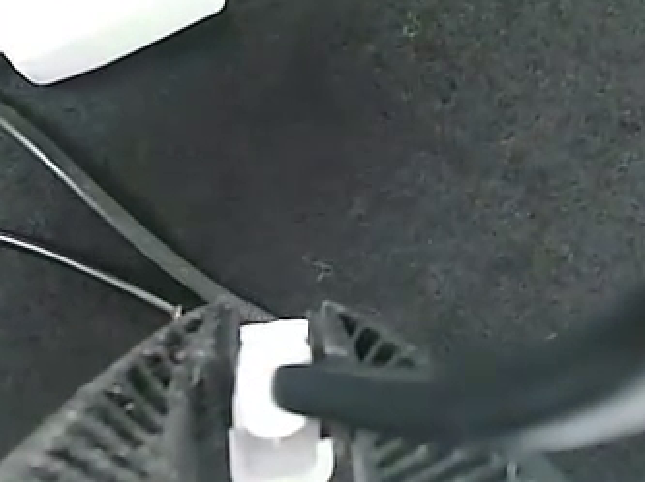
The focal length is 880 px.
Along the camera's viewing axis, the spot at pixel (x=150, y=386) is 107mm out.
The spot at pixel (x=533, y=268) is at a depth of 188mm.
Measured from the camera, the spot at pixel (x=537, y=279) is 188mm away.
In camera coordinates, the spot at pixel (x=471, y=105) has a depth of 194mm.
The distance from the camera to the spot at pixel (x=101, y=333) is 188mm.
